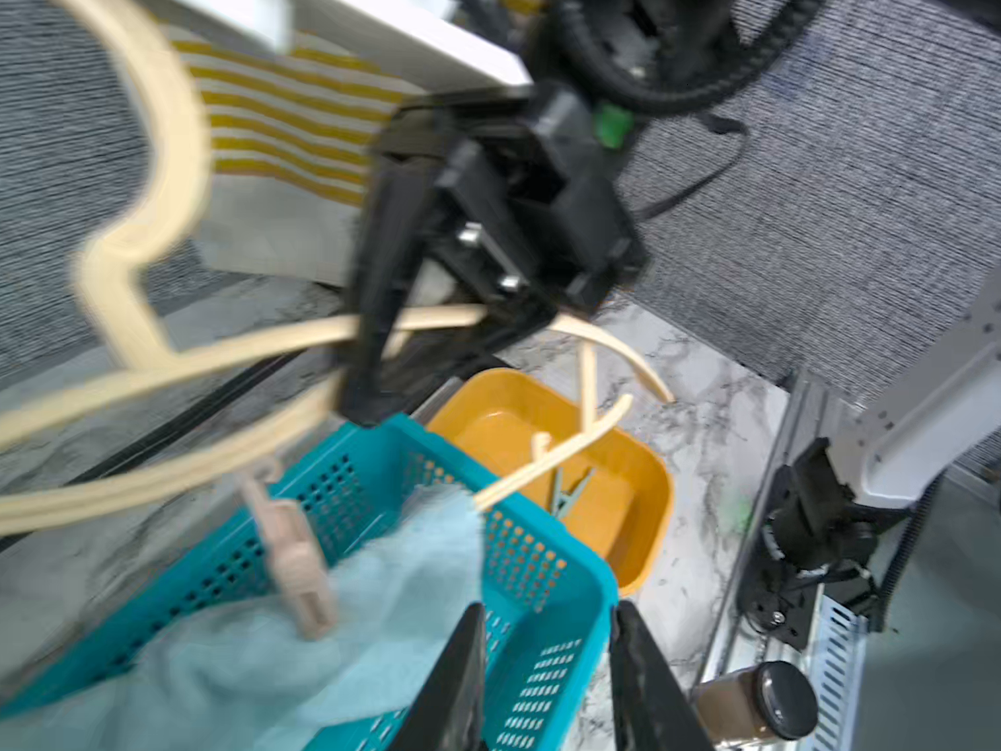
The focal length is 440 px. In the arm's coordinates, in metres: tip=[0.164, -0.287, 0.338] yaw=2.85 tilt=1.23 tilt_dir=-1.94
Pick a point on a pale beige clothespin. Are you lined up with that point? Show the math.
Pale beige clothespin: pixel (293, 551)
Going straight down, the gripper lands: below the image
Gap right in the image ≈ -0.076 m
Gap up in the image ≈ 0.036 m
Image right, in the arm's axes = (cos(yaw), sin(yaw)) = (cos(2.85), sin(2.85)) = (-0.958, 0.287)
Image up, in the arm's axes = (-sin(yaw), cos(yaw)) = (-0.287, -0.958)
Move = gap right * image right + gap up * image up = -0.076 * (-0.958, 0.287) + 0.036 * (-0.287, -0.958) = (0.062, -0.056) m
Target = tip + move = (0.164, -0.287) + (0.062, -0.056) = (0.226, -0.343) m
Length of the move = sqrt(0.062^2 + (-0.056)^2) = 0.084 m
Lined up (within 0.02 m)? 0.084 >= 0.02, so no
